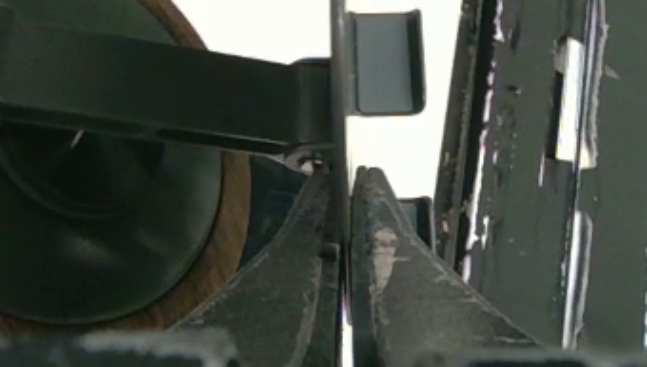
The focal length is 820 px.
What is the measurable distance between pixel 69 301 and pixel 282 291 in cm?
6.1

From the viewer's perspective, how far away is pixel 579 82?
1.470 ft

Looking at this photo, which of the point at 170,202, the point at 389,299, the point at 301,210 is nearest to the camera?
the point at 389,299

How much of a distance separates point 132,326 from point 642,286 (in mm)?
368

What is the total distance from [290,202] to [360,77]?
0.676 feet

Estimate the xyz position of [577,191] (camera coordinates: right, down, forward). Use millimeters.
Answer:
(137, 4, 440)

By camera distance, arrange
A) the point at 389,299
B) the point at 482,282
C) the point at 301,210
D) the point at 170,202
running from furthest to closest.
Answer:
the point at 482,282, the point at 170,202, the point at 301,210, the point at 389,299

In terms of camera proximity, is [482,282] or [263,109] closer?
[263,109]

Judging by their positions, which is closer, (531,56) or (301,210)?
(301,210)

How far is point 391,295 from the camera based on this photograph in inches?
3.56

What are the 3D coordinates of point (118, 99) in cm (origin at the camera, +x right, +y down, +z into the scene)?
(-3.3, -1.4, 13.2)

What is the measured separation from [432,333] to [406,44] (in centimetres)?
9.7

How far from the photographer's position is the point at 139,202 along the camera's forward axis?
0.150 meters

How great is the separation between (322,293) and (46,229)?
6.5cm

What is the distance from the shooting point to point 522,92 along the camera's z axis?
0.435 metres

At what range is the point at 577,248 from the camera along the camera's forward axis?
1.431ft

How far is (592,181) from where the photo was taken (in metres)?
0.444

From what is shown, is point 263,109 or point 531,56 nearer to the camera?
point 263,109

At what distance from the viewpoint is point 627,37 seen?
46.3cm

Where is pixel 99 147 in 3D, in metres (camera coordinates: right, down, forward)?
(-0.039, -0.007, 0.146)

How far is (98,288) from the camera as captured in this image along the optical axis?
143 mm

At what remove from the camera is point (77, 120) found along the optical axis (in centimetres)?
13.1

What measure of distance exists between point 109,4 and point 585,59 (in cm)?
34.9
